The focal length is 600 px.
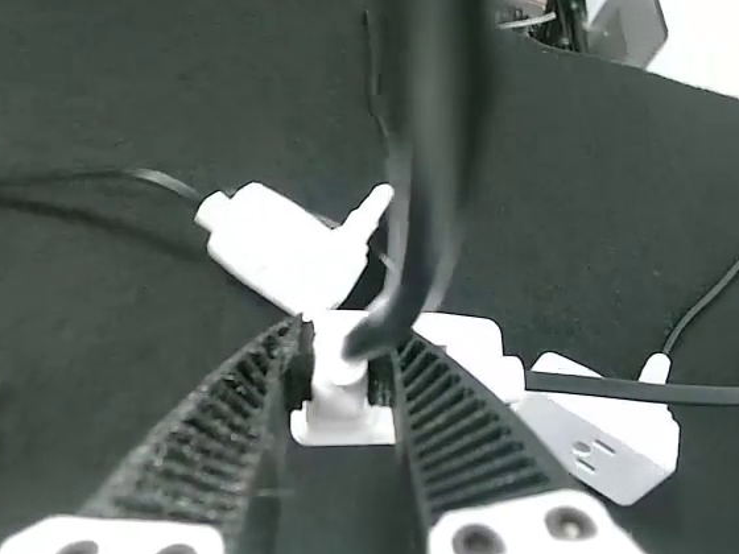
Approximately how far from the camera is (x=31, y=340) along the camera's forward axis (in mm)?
196

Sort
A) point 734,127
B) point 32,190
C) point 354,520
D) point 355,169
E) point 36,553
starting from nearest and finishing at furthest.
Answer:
point 36,553, point 354,520, point 32,190, point 355,169, point 734,127

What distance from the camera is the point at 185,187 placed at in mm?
233

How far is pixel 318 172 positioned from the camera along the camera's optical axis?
25.0 cm

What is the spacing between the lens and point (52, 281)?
0.679ft

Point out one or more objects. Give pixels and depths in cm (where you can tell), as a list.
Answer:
- white two-prong plug (341, 392): 12.0 cm
- white outlet socket (466, 339)

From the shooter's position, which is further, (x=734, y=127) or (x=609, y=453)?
(x=734, y=127)

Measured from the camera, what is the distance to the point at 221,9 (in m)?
0.29

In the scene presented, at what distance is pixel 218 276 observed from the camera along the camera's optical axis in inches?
8.60

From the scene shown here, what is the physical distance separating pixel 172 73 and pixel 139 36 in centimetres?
2.7

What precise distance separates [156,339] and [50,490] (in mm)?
52

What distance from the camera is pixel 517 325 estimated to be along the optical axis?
230 mm

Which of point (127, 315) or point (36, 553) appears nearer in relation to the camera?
point (36, 553)

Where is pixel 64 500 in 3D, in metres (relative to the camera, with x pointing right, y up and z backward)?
(-0.087, -0.064, -0.176)

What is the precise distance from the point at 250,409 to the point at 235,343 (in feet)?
0.36

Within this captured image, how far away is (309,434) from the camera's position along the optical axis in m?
0.13

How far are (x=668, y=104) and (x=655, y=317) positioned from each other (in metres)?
0.13

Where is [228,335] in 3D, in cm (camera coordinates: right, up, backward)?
(-4.8, -2.0, -20.8)
